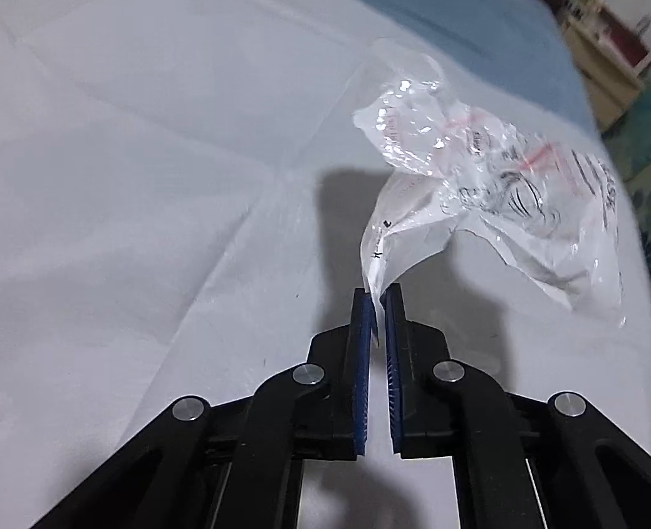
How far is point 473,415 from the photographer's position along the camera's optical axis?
2.60 inches

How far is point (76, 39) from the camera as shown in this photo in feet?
0.67

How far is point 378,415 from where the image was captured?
150 mm

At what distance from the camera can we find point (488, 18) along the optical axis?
0.59 metres

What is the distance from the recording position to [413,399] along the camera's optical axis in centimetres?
7.7

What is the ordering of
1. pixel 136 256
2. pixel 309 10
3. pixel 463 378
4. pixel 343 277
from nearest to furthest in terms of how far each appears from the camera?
1. pixel 463 378
2. pixel 136 256
3. pixel 343 277
4. pixel 309 10

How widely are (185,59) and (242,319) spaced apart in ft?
0.62

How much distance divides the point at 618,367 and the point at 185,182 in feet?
1.01

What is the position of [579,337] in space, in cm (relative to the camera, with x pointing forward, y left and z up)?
(21.8, -16.8, -5.6)

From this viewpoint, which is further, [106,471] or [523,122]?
[523,122]

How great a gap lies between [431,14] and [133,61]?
1.527 ft

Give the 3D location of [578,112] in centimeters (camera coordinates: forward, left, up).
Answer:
(50.4, -41.6, 24.3)

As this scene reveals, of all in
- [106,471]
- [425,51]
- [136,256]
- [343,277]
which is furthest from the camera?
[425,51]

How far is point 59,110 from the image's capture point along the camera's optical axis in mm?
173

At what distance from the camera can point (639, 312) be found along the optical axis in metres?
0.27

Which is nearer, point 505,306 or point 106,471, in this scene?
point 106,471

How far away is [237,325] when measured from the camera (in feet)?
0.51

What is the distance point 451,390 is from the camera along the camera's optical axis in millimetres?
74

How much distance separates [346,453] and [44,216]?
0.530 ft

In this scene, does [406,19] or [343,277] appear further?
[406,19]

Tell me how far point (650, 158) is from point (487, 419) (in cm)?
168.2

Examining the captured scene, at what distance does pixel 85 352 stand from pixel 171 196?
0.08 meters

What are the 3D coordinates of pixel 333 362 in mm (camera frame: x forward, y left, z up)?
(90, -2, -23)
